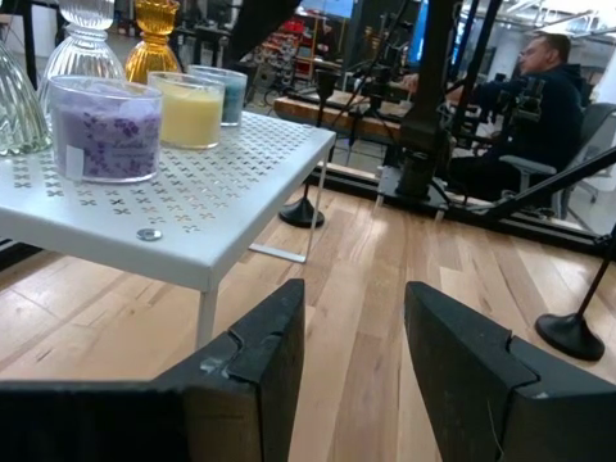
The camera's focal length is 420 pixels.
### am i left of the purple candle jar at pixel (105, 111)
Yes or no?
No

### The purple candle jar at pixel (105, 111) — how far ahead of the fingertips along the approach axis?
Around 11.6 centimetres

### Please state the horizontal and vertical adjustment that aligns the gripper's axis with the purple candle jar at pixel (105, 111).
Left 11.9 centimetres, up 4.3 centimetres

